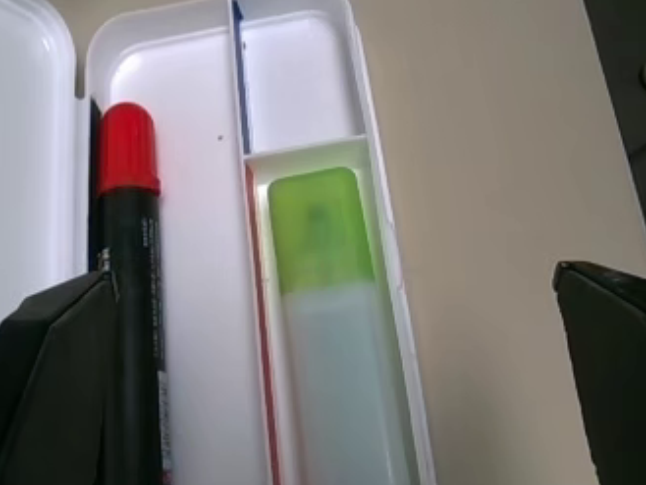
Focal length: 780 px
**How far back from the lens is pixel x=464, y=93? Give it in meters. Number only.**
0.245

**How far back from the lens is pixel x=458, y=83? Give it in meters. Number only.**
0.246

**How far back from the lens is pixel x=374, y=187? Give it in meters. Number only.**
0.230

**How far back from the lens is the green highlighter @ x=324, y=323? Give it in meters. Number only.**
0.213

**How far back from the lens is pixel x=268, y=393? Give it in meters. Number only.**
0.205

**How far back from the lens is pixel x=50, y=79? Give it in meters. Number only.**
0.239

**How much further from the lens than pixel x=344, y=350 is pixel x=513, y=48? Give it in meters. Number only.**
0.041

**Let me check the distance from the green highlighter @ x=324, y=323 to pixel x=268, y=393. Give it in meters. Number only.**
0.025

